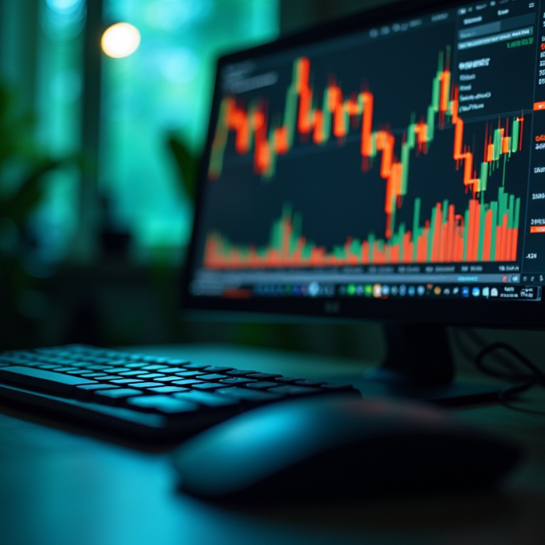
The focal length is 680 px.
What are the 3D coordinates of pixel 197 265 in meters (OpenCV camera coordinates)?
(-0.12, -0.01, 1.06)

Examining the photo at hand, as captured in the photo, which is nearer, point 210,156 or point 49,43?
point 210,156

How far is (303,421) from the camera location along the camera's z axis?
1.20ft

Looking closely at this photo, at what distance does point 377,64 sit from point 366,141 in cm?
10

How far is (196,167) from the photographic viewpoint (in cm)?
176

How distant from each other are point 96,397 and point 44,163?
5.50 feet

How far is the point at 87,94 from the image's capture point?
2642 millimetres

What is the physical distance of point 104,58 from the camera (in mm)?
2656

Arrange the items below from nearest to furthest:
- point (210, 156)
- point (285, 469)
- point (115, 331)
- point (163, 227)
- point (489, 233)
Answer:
point (285, 469) < point (489, 233) < point (210, 156) < point (115, 331) < point (163, 227)

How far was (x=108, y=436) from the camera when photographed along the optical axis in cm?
51

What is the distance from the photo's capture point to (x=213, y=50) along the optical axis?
2440mm

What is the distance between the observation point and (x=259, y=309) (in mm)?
940

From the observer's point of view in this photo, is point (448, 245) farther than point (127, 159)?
No

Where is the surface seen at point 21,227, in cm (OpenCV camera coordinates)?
(-80, -14, 216)

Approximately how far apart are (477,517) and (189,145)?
5.50ft

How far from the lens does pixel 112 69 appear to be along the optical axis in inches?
105

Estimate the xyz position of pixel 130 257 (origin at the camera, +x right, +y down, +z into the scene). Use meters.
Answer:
(-0.48, -0.05, 2.30)

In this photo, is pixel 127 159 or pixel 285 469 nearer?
pixel 285 469

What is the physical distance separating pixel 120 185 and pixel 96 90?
38 cm

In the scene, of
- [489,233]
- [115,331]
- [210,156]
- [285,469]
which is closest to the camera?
[285,469]

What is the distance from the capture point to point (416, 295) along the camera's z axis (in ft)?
2.53

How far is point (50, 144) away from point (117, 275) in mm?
830

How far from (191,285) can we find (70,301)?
141 cm
